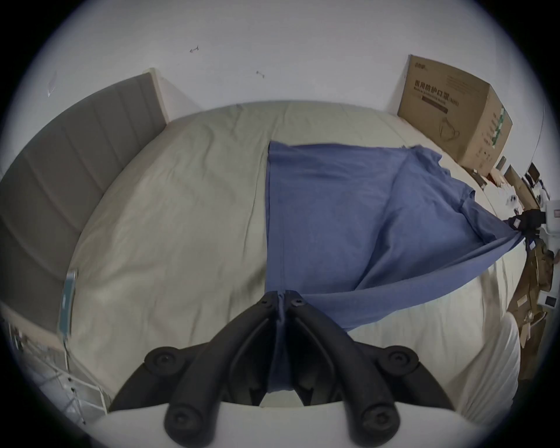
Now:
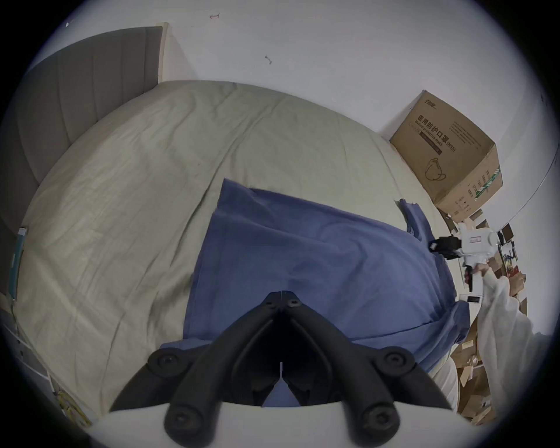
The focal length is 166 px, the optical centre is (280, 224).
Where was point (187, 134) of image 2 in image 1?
[219, 159]
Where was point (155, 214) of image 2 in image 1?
[214, 227]
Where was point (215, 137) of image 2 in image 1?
[245, 155]
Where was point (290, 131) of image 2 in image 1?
[306, 133]
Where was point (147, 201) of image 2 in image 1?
[204, 219]
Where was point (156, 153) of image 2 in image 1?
[197, 180]
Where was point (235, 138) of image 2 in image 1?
[262, 152]
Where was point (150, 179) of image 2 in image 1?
[200, 202]
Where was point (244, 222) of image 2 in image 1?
[295, 216]
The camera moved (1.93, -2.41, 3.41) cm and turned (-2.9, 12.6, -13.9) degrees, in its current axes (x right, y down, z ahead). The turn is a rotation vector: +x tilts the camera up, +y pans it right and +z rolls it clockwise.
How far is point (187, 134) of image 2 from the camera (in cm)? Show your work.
Match in image 1: (219, 159)
Lens distortion: too large to triangulate
Estimated depth: about 28.5 cm
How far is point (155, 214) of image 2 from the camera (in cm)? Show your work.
Match in image 1: (214, 227)
Lens distortion: too large to triangulate
Estimated depth: about 18.0 cm
